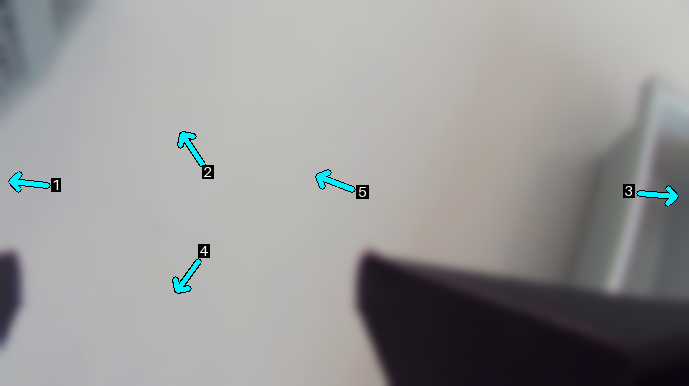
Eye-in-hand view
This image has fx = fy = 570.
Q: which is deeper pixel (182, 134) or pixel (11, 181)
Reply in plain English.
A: Looking at pixel (182, 134) and pixel (11, 181), the one further back is pixel (182, 134).
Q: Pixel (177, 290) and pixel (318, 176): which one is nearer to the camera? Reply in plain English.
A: Of pixel (177, 290) and pixel (318, 176), the camera is closer to pixel (177, 290).
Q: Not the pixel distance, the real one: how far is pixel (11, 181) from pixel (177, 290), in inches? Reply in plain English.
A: Measured in 3D, the distance from pixel (11, 181) to pixel (177, 290) is 3 in.
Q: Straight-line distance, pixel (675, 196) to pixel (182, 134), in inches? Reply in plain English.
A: Pixel (182, 134) lies at a distance from pixel (675, 196) of about 12 in.
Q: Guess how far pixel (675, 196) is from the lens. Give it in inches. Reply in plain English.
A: The image puts pixel (675, 196) at a depth of 13 in.
